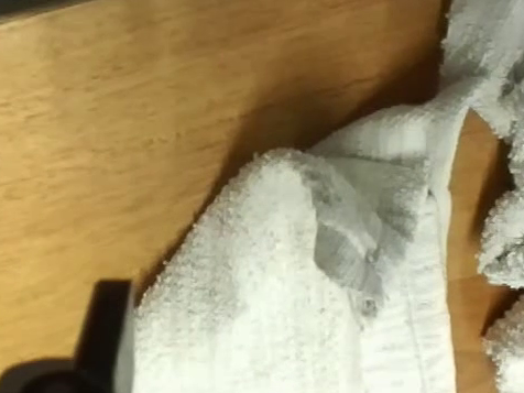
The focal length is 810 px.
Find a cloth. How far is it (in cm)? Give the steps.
Position in the image: (292, 321)
Edges: (157, 281), (445, 294)
Span in pixels = √((445 - 157)² + (294 - 281)²) = 288 px
Physical span ≈ 10.4 cm
Distance from the camera = focal length × physical span / span in pixels = 810 × 10.4 / 288 = 29.2 cm
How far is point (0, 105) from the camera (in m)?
0.244
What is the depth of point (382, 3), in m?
0.244
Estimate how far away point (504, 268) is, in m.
0.277
